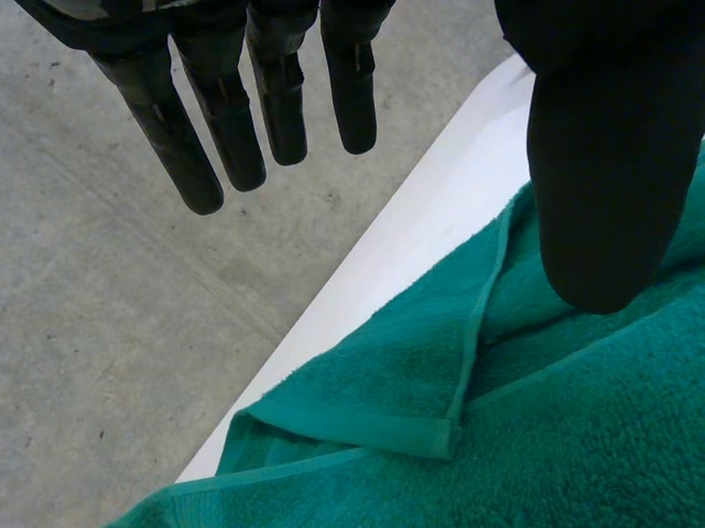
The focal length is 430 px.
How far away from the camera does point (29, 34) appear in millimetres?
498

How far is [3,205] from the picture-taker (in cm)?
46.5

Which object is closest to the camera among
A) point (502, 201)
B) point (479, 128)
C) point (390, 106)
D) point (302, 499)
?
point (302, 499)

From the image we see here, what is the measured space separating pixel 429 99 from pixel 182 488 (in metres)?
0.71

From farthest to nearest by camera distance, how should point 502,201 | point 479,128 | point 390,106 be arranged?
1. point 390,106
2. point 479,128
3. point 502,201

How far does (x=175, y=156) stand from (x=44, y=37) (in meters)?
0.54

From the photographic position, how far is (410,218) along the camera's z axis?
0.53m

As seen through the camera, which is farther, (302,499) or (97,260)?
(97,260)

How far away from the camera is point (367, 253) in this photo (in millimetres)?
574

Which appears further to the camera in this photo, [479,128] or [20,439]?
[479,128]

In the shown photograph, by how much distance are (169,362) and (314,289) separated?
212 millimetres

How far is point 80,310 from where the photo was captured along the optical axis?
0.48 metres

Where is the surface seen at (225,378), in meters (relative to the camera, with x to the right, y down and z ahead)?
(-0.163, 0.142, 0.548)

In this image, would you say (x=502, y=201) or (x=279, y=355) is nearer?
(x=502, y=201)

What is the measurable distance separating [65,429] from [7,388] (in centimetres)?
7.1

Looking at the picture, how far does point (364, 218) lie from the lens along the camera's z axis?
67.7cm

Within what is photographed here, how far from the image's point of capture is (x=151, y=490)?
49.3 centimetres

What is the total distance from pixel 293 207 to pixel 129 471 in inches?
15.18

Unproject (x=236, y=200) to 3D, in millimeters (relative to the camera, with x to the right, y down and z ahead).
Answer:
(-159, -91, 586)

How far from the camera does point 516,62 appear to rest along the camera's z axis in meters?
0.72

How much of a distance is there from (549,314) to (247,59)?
1.871 feet

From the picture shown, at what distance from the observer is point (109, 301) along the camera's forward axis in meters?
0.50

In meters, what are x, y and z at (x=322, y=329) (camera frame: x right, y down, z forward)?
(-0.035, 0.069, 0.487)
